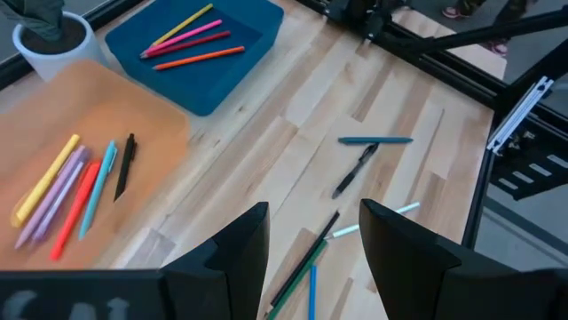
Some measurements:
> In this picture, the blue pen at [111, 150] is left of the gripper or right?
left
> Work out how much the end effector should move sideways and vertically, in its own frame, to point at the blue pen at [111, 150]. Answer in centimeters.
left 26.3 and down 6.8
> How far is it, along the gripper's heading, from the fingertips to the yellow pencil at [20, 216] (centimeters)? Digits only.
21.0
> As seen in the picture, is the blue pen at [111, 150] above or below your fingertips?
above
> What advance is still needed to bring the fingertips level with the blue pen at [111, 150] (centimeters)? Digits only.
29.3
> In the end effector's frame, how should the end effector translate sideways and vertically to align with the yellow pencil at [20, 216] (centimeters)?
left 33.9 and down 12.6
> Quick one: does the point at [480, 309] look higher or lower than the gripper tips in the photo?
lower
